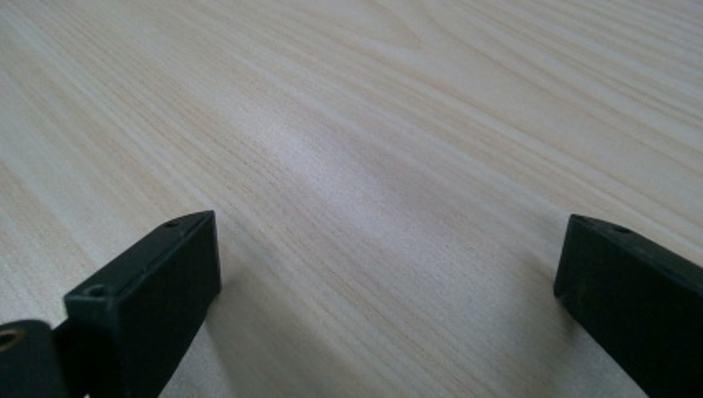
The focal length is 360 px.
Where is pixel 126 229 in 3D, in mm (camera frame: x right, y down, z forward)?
(-66, 9, 106)

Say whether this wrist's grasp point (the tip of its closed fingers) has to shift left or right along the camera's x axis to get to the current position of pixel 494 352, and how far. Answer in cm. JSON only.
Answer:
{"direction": "right", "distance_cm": 2.7}

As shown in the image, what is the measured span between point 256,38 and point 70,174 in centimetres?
8.2

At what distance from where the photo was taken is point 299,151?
0.388 feet

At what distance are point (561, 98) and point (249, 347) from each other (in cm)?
13.1

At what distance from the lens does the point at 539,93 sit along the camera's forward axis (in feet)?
0.425

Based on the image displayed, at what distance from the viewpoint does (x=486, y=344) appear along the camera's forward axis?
0.299ft

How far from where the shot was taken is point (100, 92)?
13.1cm

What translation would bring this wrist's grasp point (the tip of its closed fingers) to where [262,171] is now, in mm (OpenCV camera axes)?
(-37, -15, 2)

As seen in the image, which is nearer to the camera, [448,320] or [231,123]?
[448,320]

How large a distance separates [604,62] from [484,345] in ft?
0.391

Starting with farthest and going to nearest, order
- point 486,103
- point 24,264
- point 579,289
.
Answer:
1. point 486,103
2. point 24,264
3. point 579,289

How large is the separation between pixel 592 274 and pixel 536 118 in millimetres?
69

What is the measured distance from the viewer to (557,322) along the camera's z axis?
0.093m

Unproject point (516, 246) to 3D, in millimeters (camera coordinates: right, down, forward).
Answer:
(47, 14, 103)

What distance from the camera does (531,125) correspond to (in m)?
0.123

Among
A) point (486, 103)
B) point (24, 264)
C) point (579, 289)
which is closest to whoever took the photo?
point (579, 289)

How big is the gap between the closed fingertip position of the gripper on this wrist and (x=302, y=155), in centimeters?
3.3

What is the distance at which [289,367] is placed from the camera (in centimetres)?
8.9

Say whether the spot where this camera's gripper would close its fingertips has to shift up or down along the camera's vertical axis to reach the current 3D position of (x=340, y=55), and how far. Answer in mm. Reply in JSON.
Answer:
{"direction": "up", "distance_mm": 62}

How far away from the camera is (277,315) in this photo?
0.310 ft

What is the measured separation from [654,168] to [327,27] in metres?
0.127

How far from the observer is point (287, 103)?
0.128 m

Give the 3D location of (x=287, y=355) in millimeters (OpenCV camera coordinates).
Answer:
(-16, 39, 90)

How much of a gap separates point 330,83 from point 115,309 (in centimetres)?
10.4

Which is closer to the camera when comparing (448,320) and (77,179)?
(448,320)
